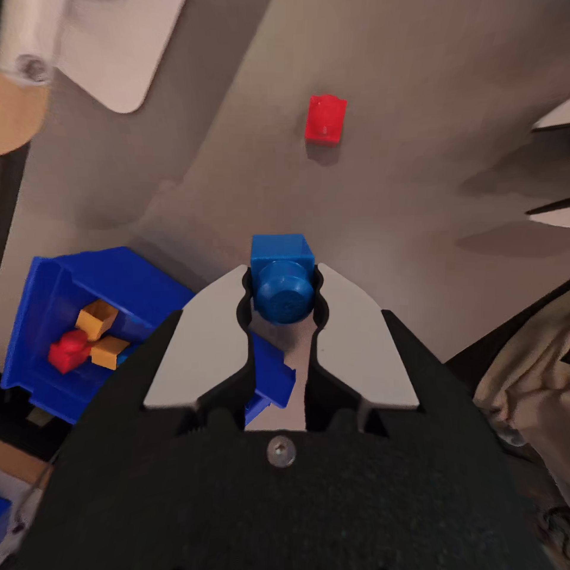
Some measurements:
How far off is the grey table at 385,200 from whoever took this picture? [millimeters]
261

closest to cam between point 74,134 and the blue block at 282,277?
blue block at 282,277

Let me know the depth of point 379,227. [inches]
10.7

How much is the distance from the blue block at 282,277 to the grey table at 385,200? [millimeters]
214

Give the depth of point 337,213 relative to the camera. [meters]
0.271

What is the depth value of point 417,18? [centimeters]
20.3

